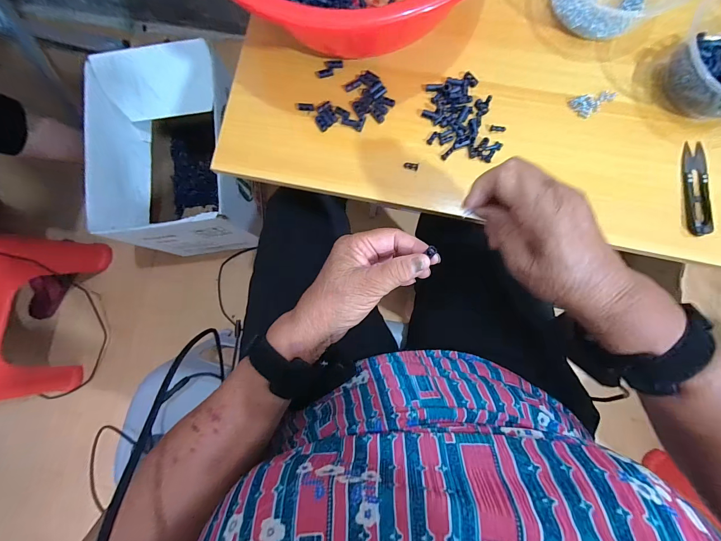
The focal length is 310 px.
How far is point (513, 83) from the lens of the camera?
1.191 feet

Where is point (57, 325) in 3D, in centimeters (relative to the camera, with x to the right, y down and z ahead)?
(-86.1, 15.6, 88.5)

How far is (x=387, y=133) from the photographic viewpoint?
36.9 cm

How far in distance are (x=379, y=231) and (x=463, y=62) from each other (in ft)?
0.837

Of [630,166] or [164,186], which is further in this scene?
[164,186]

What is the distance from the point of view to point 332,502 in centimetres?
17.0

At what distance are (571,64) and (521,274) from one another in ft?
0.997

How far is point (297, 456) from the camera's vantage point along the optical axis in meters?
0.212

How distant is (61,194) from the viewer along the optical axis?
1.064 m

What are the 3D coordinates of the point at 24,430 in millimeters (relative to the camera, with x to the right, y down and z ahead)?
(-1102, 526, 1023)

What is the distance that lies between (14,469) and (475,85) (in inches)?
65.91

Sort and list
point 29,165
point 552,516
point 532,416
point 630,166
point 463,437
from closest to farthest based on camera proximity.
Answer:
point 552,516 → point 463,437 → point 532,416 → point 630,166 → point 29,165

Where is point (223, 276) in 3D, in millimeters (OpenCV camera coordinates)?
(-393, 18, 895)

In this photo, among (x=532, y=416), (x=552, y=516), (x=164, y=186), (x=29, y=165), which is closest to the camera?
(x=552, y=516)

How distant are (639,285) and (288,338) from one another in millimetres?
259

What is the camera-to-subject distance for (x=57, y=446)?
1.110 metres

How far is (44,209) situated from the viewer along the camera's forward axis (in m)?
1.047

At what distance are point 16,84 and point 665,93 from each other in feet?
6.169

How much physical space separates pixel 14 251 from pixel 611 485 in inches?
44.03

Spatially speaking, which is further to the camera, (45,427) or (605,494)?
(45,427)

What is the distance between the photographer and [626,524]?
15.2 cm

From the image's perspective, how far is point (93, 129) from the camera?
0.666 meters

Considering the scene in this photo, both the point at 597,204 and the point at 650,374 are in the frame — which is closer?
the point at 650,374
